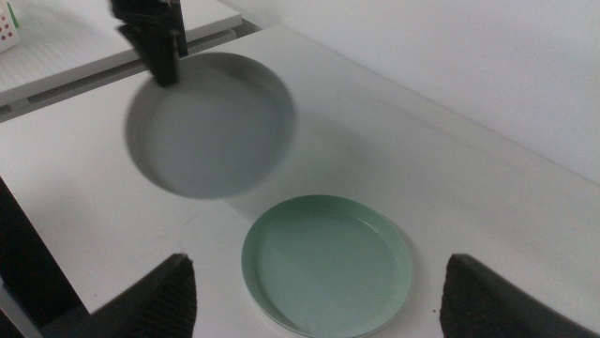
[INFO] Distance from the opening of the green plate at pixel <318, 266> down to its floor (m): 0.013
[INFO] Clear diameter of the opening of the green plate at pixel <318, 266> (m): 0.167
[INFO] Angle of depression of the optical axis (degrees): 42
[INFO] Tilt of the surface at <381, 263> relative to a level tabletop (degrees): 1
